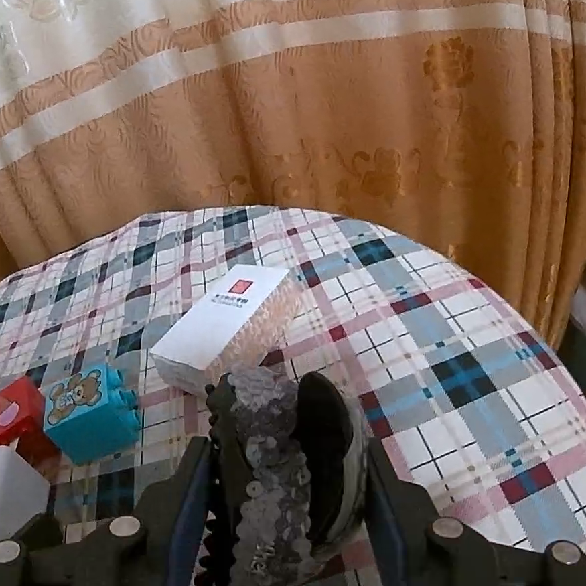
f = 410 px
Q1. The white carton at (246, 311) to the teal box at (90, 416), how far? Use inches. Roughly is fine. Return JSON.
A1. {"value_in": 4}

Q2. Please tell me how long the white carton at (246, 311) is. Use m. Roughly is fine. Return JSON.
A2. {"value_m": 0.08}

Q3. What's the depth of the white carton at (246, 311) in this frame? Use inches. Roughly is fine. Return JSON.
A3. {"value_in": 8}

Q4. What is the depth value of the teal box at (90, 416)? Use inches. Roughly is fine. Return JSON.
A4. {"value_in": 7}

